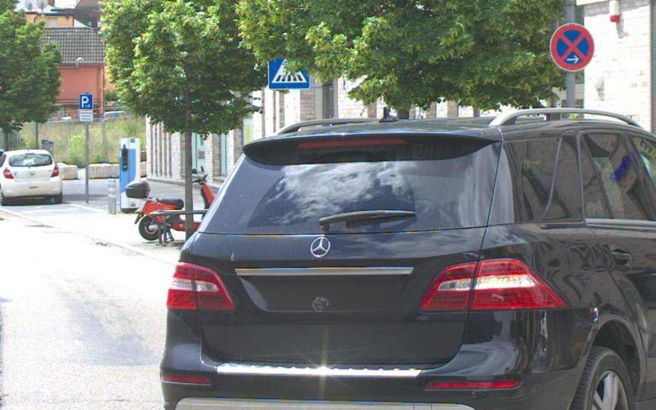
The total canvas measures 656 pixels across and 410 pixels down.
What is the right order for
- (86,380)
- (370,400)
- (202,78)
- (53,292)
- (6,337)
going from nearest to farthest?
(370,400)
(86,380)
(6,337)
(53,292)
(202,78)

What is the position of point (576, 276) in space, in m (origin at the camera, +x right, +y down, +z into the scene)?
(1.02, 0.29, 8.26)

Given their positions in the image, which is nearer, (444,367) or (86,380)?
(444,367)

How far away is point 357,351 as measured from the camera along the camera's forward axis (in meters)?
8.12

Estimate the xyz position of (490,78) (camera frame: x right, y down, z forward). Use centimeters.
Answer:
(144, -111, 1779)

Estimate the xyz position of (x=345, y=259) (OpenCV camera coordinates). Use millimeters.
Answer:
(72, 221, 8110)

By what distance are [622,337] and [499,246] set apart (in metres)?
1.04

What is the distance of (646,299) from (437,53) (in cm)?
935

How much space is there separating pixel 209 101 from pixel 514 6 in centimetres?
1696

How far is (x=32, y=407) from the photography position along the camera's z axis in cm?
1302

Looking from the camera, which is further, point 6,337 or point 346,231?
point 6,337

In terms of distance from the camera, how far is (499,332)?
7969 mm

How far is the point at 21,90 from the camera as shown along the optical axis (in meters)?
59.9

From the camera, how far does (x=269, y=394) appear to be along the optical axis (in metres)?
8.22

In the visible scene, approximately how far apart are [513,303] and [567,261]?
39cm

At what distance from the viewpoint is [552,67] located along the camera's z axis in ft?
63.1

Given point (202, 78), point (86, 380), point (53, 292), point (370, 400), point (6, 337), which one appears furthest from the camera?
point (202, 78)

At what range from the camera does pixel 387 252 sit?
8077mm

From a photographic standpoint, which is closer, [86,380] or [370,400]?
[370,400]

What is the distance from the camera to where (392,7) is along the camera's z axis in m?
19.0

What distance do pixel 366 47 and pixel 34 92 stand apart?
39.9 meters

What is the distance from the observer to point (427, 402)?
7.86 meters

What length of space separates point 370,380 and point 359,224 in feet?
2.06
